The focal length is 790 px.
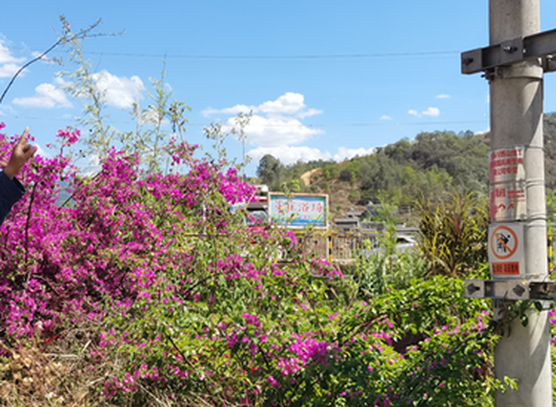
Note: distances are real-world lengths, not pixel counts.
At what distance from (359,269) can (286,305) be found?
19.6ft

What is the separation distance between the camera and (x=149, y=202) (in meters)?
7.90

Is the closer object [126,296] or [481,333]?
[481,333]

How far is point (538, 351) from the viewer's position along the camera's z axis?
153 inches

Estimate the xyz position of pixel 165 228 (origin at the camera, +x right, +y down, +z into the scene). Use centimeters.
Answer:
(-111, 24, 772)

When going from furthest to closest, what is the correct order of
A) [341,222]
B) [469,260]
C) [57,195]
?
[341,222] → [469,260] → [57,195]

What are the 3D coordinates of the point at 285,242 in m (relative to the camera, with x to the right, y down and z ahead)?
(0.06, 0.34, 6.88)

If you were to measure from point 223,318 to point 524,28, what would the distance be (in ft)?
8.69

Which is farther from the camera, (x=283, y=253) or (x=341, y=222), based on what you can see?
(x=341, y=222)

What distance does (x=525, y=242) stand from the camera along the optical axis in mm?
3839

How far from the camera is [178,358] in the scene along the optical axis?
525 cm

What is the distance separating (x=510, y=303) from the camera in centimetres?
389

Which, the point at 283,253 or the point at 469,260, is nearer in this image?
the point at 283,253

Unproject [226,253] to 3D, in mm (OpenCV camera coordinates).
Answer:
(-441, 422, 6665)

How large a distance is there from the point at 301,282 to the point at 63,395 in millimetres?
2280

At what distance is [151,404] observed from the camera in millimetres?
5621

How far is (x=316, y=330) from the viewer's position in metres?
4.82

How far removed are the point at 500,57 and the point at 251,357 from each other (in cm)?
229

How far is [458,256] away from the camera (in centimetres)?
1208

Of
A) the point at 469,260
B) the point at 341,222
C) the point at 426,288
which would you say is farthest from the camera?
the point at 341,222

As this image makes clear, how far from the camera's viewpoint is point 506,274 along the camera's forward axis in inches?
152

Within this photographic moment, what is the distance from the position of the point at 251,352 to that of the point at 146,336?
1.12 meters

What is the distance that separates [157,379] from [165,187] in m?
2.90
